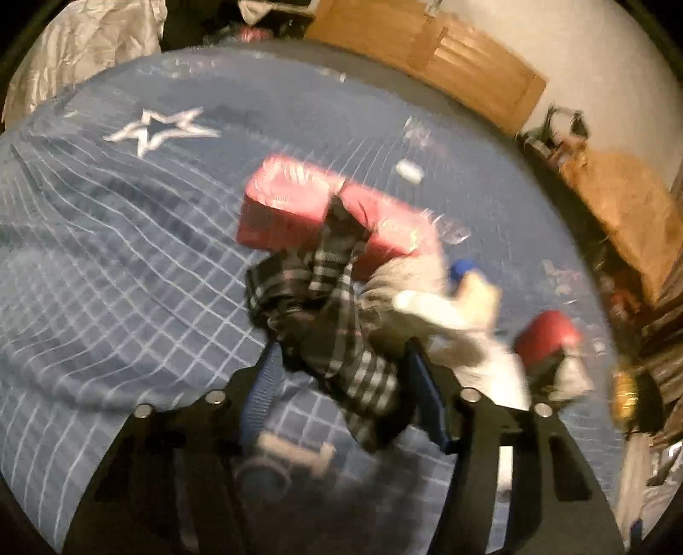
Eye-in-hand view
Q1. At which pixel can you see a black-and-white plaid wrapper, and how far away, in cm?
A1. 337,324, 11.0 centimetres

